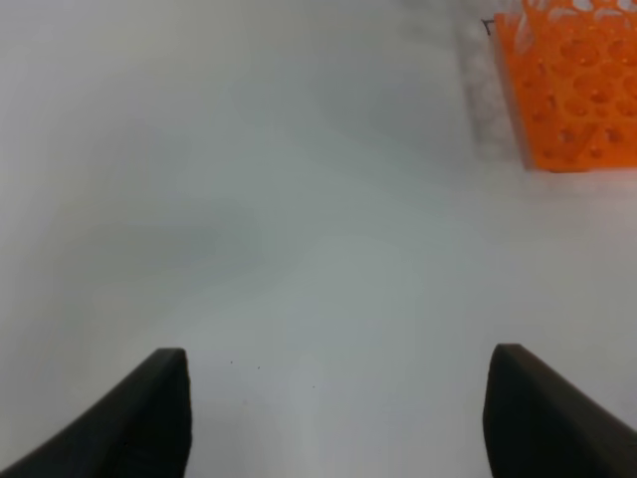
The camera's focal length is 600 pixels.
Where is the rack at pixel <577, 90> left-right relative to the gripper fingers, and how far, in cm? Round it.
Right 17 centimeters
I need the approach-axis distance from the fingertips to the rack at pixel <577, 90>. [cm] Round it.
33 centimeters
